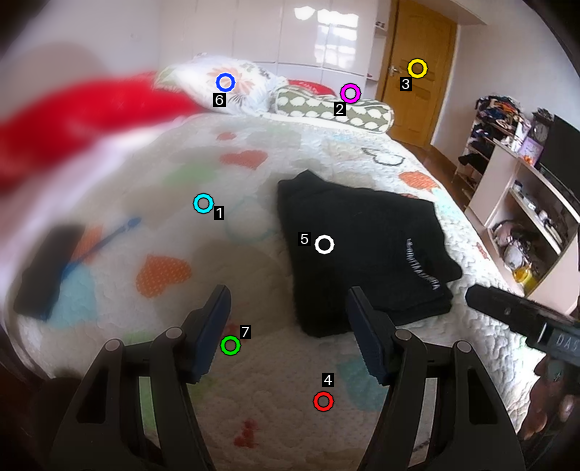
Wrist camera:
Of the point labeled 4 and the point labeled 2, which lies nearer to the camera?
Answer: point labeled 4
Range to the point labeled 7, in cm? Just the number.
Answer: 15.2
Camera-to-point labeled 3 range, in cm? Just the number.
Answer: 185.2
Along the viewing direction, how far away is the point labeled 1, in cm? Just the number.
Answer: 28.3
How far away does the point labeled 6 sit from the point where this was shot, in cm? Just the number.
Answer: 59.2
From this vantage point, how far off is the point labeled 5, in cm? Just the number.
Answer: 19.1
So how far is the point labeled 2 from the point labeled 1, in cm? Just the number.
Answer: 214.9
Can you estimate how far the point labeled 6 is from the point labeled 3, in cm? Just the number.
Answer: 275.5
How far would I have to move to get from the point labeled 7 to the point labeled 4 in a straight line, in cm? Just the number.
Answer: 8.1
